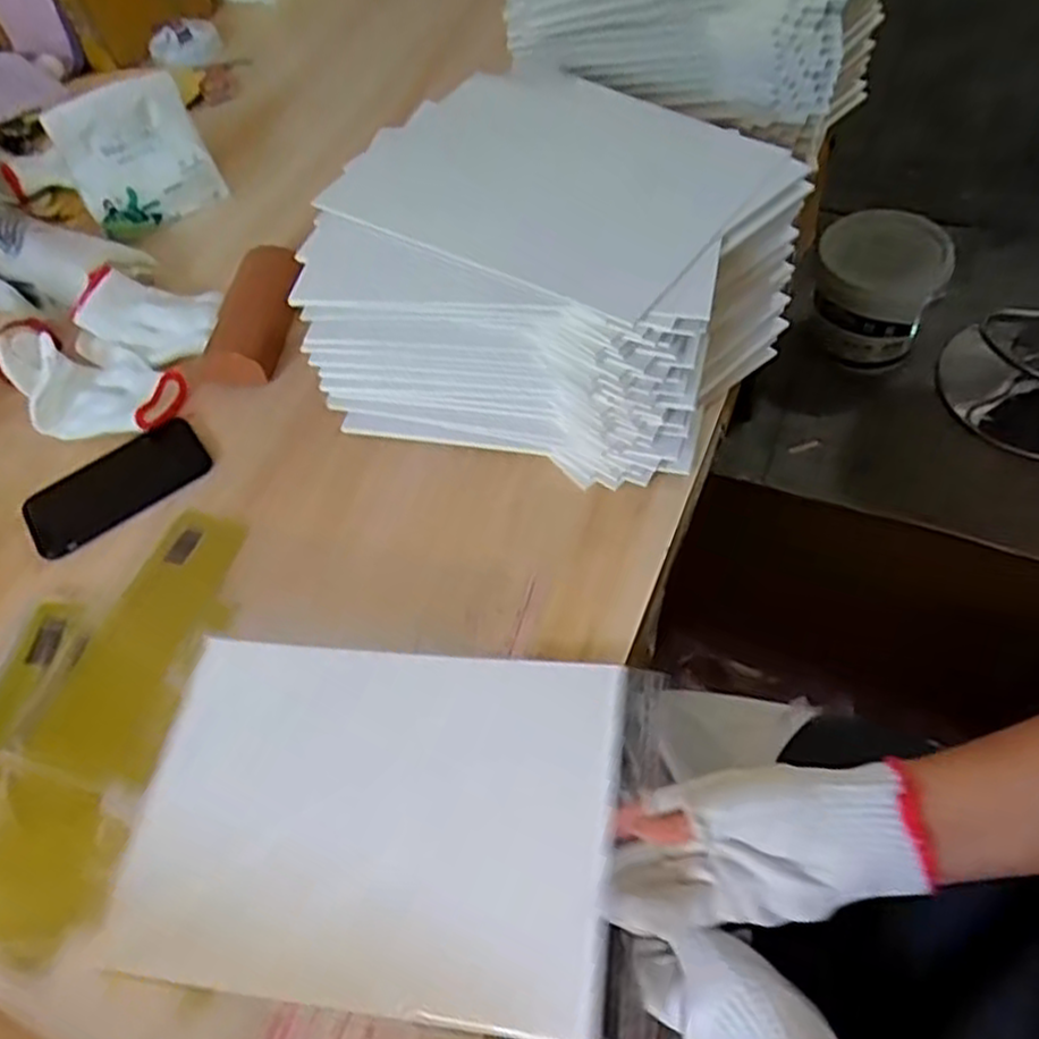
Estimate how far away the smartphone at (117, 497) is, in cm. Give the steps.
Opposite edges: (30, 537), (199, 439)
Actual size parallel to the image plane ≈ 17.0 cm
Size in pixels = √((199 − 30)² + (537 − 439)²) = 195 px
Focal length ≈ 820 px
Distance from the camera = focal length × actual size / size in pixels = 820 × 17.0 / 195 = 71.5 cm
